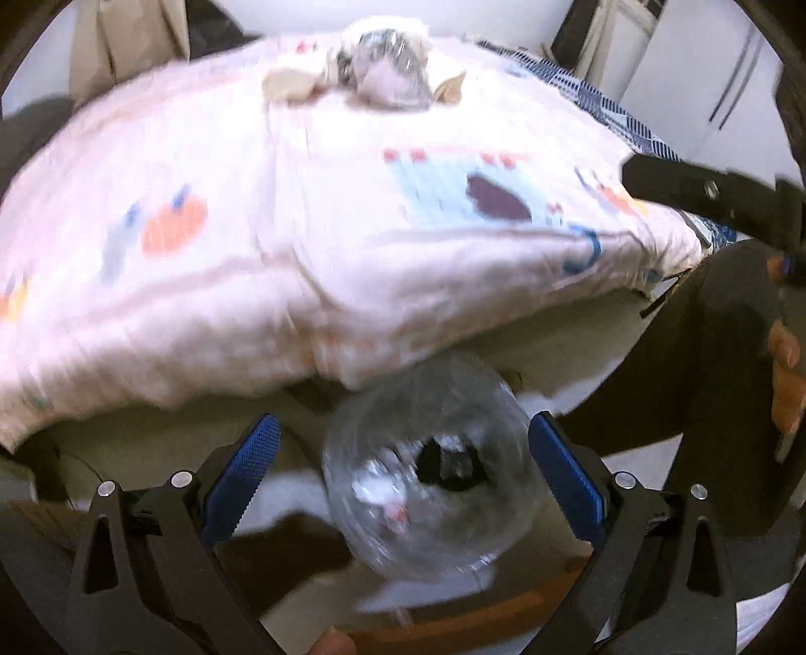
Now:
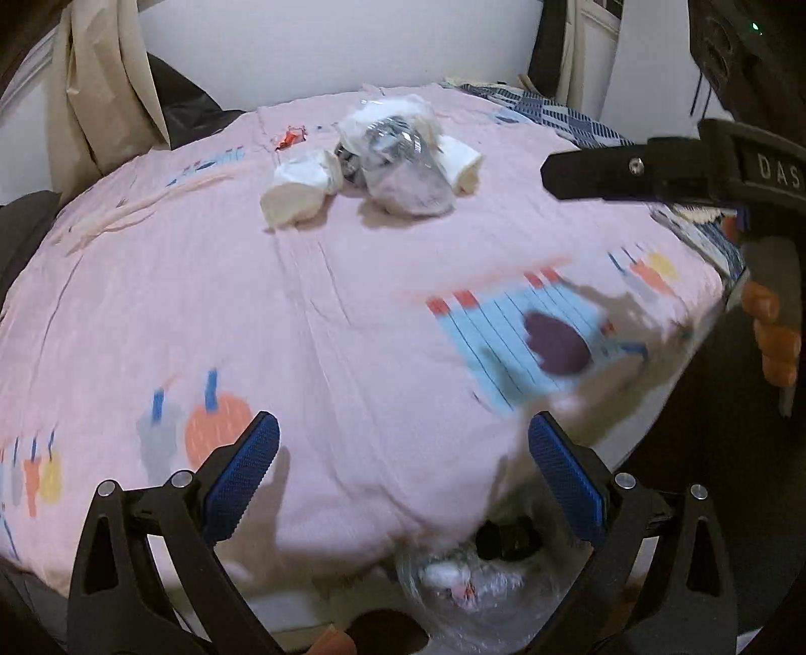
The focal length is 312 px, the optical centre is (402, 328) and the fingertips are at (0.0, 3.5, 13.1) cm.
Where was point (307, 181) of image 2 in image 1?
[303, 68]
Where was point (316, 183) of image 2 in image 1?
[312, 70]
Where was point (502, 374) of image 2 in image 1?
[435, 204]
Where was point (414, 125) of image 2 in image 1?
[404, 35]
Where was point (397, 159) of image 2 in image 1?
[382, 56]
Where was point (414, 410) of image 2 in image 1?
[344, 210]
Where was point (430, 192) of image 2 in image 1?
[409, 87]
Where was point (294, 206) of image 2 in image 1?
[289, 85]
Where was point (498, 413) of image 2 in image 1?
[423, 226]
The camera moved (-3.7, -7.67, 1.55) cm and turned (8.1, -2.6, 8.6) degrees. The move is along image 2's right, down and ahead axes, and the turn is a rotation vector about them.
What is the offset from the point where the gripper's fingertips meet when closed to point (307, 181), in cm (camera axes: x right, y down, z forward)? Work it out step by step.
In image 1: (303, 68)
Lens distortion: too large to triangulate
Depth by eye ~ 21.4 cm
Right of the camera ~ -7.4 cm
Down from the camera ~ -11.4 cm
Offset = (right, down, depth) - fingertips = (-7.4, -11.4, 21.4) - (0.0, 3.5, 13.1) = (-7.4, -14.9, 8.3) cm
If I closed now, would that point be between the fingertips? no
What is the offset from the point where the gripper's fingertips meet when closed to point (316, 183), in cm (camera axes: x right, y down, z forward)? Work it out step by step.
In image 1: (312, 70)
Lens distortion: too large to triangulate
Depth by eye ~ 21.9 cm
Right of the camera ~ -6.7 cm
Down from the camera ~ -11.4 cm
Offset = (right, down, depth) - fingertips = (-6.7, -11.4, 21.9) - (0.0, 3.5, 13.1) = (-6.7, -14.9, 8.8) cm
If I closed now, would that point be between the fingertips? no
